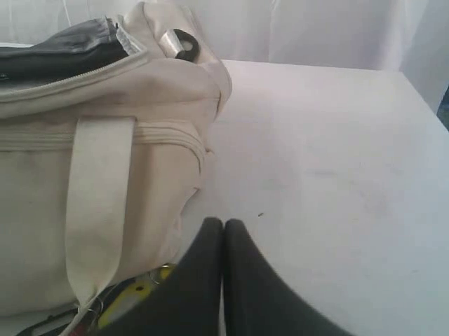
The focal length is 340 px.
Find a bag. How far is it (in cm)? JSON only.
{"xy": [105, 140], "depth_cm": 23.5}
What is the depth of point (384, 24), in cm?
72.1
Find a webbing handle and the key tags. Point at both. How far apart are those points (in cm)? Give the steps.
Webbing handle: at (95, 210), depth ≈ 22.4 cm
Key tags: at (130, 297), depth ≈ 26.0 cm
Gap in the image plane ≈ 7.2 cm
Depth gap = 26.0 − 22.4 = 3.6 cm
Total distance = √(gap in the image plane² + depth gap²) = √(7.2² + 3.6²) = 8.0 cm
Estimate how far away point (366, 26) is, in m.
0.725
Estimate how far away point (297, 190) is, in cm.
38.7
